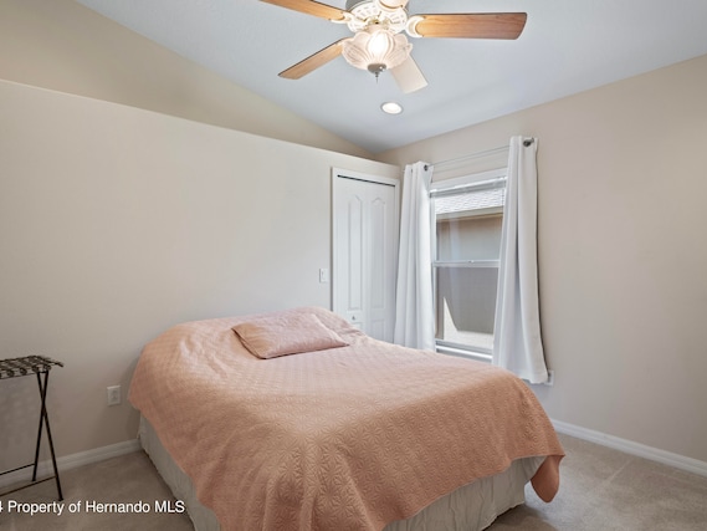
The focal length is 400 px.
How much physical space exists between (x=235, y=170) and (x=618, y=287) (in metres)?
2.82

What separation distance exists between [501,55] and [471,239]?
1.50 meters

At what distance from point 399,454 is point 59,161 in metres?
2.46

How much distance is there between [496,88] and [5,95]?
3.06 metres

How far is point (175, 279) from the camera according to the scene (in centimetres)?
276

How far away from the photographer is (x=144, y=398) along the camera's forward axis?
2248 mm

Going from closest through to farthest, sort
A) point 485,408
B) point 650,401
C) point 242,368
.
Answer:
point 485,408, point 242,368, point 650,401

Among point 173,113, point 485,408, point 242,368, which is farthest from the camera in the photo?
point 173,113

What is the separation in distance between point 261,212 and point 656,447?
312 cm

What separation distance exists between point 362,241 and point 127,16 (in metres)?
2.44

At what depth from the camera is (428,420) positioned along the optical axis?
155 centimetres

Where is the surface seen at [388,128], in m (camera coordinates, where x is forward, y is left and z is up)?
(3.78, -0.33, 1.29)

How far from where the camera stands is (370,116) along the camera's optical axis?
360 cm

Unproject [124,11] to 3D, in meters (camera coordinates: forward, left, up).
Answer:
(2.70, 1.53, 1.70)

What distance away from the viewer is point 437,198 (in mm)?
3838

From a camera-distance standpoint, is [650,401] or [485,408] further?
[650,401]

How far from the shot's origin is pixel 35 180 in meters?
2.28

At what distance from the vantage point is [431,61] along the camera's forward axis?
108 inches

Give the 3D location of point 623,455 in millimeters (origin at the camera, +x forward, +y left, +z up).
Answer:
(2550, -1722, -1214)

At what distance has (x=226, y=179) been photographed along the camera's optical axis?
300 cm

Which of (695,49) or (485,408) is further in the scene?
(695,49)

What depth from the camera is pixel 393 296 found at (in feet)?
13.2
